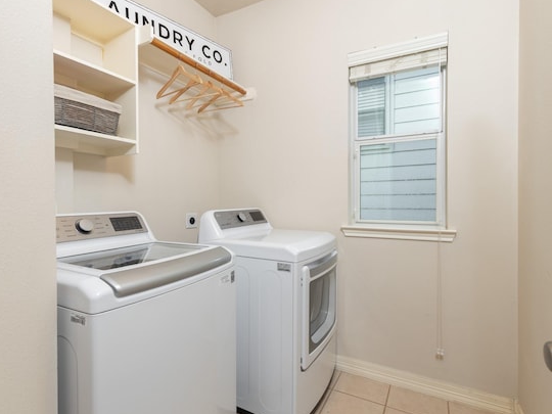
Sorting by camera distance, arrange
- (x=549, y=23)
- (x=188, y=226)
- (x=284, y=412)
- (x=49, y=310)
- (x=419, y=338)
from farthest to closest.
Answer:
1. (x=188, y=226)
2. (x=419, y=338)
3. (x=284, y=412)
4. (x=549, y=23)
5. (x=49, y=310)

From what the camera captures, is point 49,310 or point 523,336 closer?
point 49,310

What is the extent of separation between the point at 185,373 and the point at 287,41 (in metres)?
2.25

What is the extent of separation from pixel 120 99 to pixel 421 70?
183 centimetres

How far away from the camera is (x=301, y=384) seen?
4.85ft

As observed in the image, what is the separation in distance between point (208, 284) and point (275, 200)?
125 cm

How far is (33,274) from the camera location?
27.0 inches

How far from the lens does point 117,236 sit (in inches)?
53.6

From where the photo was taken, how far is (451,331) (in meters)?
1.79

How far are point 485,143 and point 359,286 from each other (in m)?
1.14

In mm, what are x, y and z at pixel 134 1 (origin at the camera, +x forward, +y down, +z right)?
(1678, -1199, -829)

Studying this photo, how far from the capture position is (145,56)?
176 cm

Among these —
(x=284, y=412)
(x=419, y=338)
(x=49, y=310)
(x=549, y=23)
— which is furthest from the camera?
(x=419, y=338)

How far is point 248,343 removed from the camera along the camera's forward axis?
5.06 feet

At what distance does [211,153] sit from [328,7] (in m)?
1.37

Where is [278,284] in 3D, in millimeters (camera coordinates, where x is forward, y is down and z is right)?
(1457, 393, 10)

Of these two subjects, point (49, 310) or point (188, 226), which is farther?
point (188, 226)

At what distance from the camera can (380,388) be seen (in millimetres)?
1873

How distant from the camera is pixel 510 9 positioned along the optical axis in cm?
164

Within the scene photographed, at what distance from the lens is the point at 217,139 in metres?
2.50

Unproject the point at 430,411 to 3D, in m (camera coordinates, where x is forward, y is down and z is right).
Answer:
(1.68, 1.17, 0.89)

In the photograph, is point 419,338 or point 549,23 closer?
point 549,23

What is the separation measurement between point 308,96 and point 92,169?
1505 millimetres
